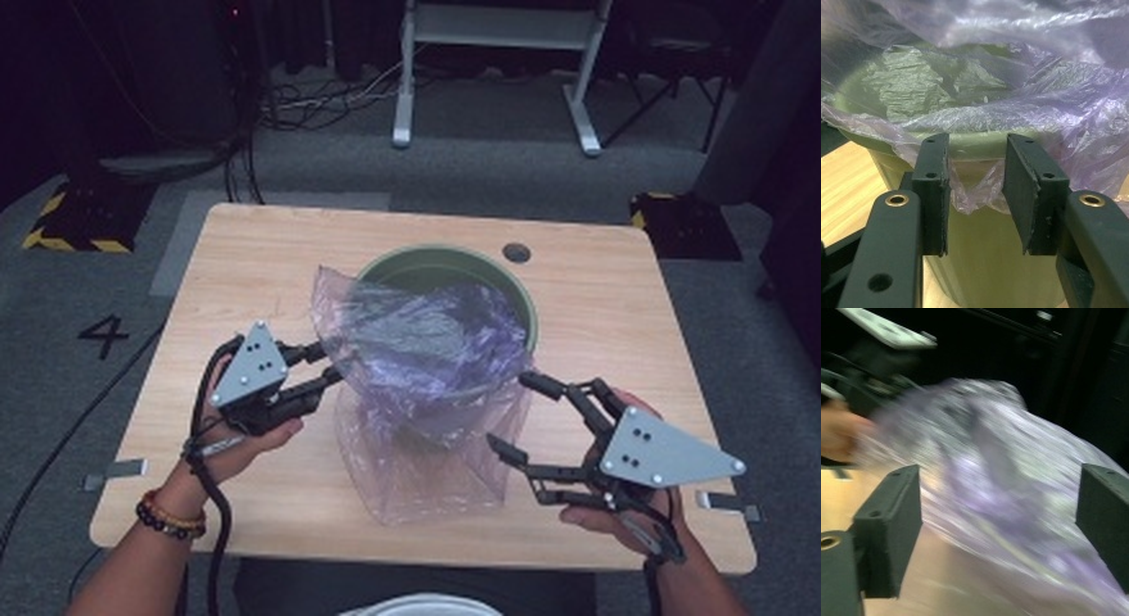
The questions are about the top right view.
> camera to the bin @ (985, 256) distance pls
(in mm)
187 mm
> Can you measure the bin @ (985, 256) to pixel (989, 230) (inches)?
1.1 in
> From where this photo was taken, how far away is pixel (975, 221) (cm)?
16.7 cm
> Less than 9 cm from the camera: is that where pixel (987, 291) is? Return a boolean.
False
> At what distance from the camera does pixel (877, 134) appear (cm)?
13.1 cm
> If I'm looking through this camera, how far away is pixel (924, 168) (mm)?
83 mm
